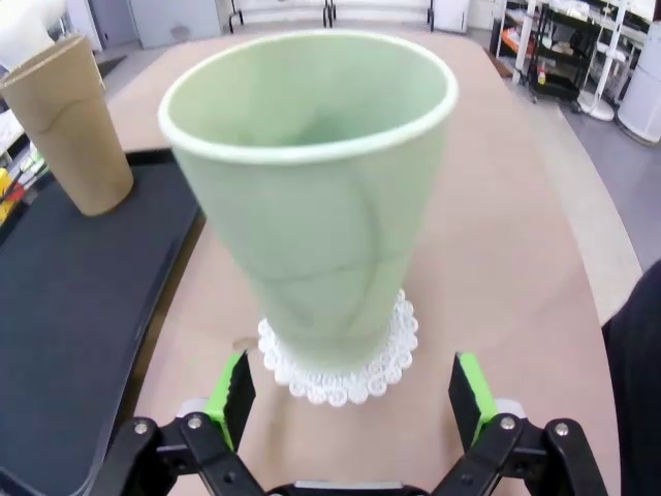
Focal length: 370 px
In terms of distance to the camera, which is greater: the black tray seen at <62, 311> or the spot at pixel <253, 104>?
the black tray seen at <62, 311>
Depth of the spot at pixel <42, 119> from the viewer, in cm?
20.4 centimetres
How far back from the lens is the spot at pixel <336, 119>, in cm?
15.0 centimetres
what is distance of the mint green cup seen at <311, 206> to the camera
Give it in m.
0.088 metres
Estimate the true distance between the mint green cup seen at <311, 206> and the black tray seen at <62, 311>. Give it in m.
0.261 metres
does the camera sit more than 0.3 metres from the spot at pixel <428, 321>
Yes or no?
no
